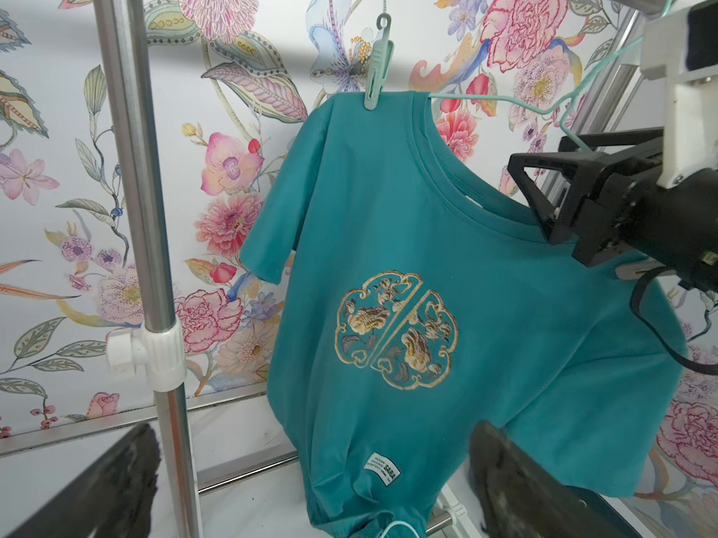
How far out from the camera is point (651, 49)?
0.204 m

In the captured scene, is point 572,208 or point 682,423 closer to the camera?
point 572,208

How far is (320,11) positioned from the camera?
39.8 cm

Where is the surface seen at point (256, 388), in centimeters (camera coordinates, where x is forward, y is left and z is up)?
(66.4, 21.7, -23.4)

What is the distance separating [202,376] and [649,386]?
0.635 metres

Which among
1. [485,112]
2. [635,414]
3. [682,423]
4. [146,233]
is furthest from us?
[682,423]

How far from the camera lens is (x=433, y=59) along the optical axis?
51.1 centimetres

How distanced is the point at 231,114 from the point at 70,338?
0.405m

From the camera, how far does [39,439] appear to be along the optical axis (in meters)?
0.471

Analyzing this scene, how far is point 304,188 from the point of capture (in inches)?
14.41

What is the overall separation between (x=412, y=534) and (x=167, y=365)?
39.1 cm

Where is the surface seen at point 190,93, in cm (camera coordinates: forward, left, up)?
(37.2, 21.0, 20.5)

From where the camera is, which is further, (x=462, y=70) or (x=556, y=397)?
(x=462, y=70)

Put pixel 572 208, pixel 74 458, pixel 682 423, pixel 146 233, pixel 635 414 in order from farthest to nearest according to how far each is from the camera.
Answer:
1. pixel 682 423
2. pixel 74 458
3. pixel 635 414
4. pixel 572 208
5. pixel 146 233

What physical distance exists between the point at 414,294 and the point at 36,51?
471 mm

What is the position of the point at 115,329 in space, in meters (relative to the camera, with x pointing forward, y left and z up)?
(0.476, 0.393, -0.091)

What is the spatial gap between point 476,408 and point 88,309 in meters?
0.547

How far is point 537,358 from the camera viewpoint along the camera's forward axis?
1.122 feet

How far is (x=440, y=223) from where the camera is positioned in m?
0.356

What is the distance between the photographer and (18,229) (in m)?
0.351

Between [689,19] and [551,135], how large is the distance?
0.607 metres

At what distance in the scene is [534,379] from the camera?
34.6 centimetres

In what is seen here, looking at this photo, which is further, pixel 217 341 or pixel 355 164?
pixel 217 341
